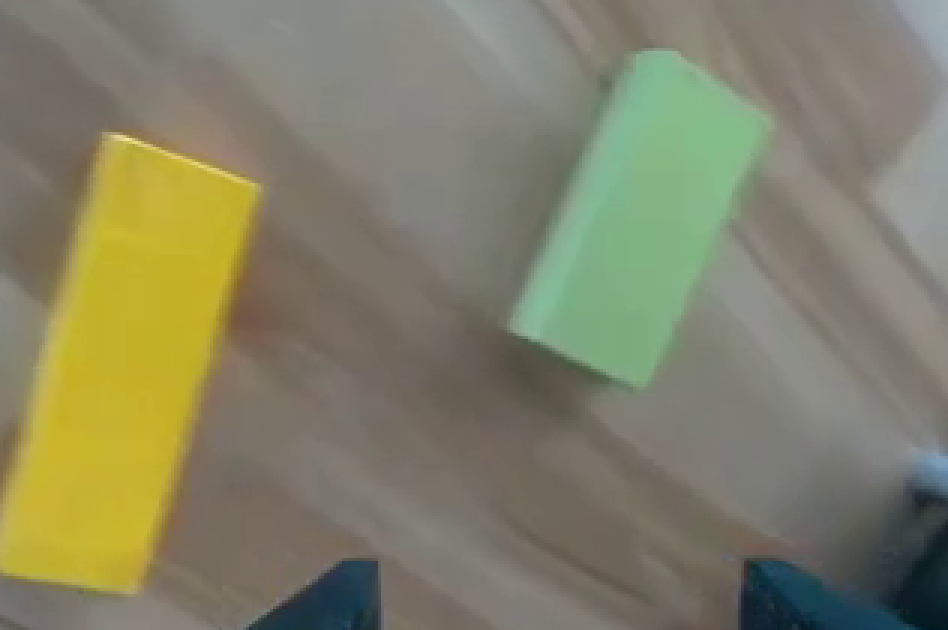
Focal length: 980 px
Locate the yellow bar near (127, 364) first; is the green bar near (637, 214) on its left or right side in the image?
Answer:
right
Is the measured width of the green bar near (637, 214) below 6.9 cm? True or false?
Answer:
true
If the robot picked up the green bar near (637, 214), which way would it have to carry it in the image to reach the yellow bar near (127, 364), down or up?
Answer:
down
